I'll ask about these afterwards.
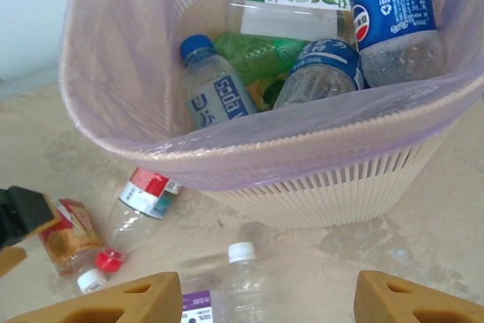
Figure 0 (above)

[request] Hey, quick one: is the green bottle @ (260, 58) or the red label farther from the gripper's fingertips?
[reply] red label
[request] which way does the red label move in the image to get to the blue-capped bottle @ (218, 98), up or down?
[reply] up
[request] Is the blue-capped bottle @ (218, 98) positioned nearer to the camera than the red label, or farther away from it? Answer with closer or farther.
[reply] closer
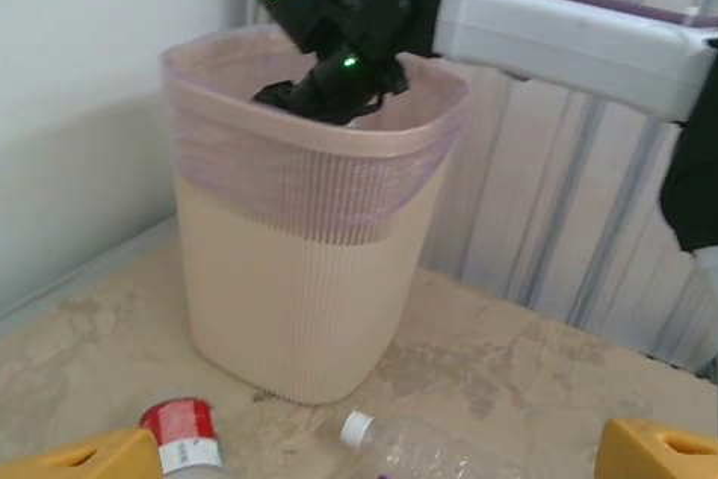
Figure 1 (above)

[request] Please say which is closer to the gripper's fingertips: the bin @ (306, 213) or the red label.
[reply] bin
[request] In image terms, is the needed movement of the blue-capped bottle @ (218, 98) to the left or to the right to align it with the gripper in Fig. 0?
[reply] right
